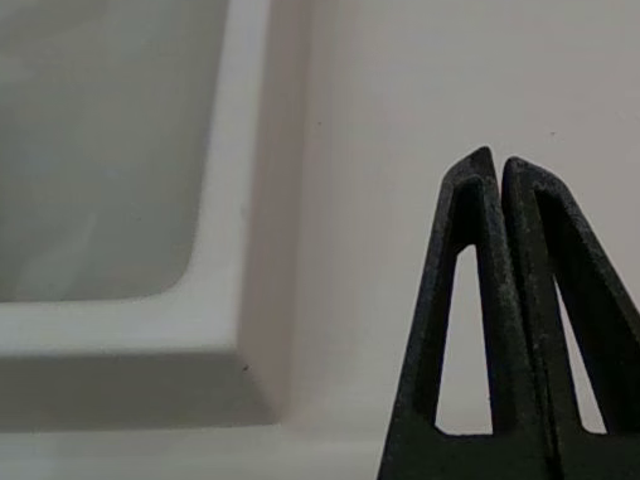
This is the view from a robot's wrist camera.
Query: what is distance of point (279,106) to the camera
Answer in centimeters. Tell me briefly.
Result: From the viewpoint of this photo, point (279,106) is 28.0 cm away.
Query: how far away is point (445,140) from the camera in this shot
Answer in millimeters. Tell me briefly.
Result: In this image, the depth of point (445,140) is roughly 301 mm.
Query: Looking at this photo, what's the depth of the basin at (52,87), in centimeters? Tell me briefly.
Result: The camera sees the basin at (52,87) at a depth of 39.3 cm.
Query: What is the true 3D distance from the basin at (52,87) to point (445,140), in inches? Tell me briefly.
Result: From the basin at (52,87) to point (445,140) it is 7.7 in.
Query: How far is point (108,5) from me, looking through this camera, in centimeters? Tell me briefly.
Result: The estimated depth of point (108,5) from the camera is 41.0 cm.
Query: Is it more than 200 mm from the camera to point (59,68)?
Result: yep
